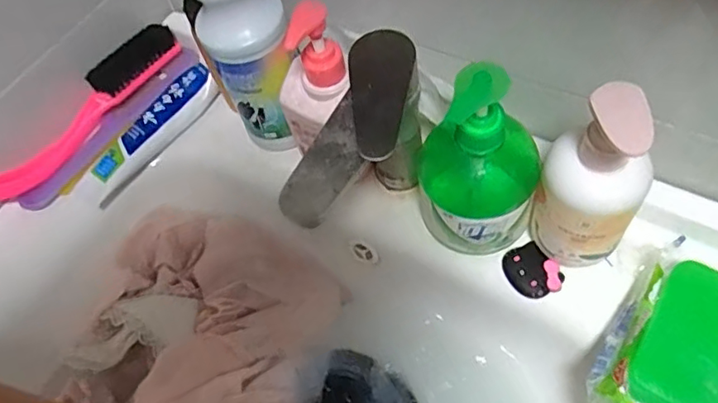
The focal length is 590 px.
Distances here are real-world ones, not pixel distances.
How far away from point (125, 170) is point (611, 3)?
16.24 inches

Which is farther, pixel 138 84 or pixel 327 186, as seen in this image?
pixel 138 84

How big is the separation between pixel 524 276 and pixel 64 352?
39.1 centimetres

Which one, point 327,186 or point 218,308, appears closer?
point 327,186

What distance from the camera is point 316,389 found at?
1.567 feet

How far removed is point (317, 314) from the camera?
51.6 centimetres

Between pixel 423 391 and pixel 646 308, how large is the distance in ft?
0.59

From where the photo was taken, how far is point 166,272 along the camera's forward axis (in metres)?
0.53

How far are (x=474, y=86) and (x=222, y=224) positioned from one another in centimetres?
30.6

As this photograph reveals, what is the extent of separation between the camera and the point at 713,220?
0.42 meters

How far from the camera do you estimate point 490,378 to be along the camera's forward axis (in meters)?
0.46

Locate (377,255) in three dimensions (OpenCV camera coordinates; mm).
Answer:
(16, 46, 494)

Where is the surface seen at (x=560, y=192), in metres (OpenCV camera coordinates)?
(0.123, -0.005, 0.357)

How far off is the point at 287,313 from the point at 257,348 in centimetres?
4.1

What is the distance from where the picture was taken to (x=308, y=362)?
495 mm

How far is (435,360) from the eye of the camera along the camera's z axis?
476 mm

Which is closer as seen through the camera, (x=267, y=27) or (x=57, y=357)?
(x=267, y=27)

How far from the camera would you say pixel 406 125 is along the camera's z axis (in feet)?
1.35

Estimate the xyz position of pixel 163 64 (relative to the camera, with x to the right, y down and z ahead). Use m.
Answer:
(-0.191, -0.135, 0.572)

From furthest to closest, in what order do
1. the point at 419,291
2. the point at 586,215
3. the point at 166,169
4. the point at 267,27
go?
the point at 166,169
the point at 419,291
the point at 267,27
the point at 586,215

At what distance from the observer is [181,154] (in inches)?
21.61

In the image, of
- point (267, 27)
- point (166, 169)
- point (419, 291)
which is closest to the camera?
point (267, 27)

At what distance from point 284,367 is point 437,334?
13.3cm
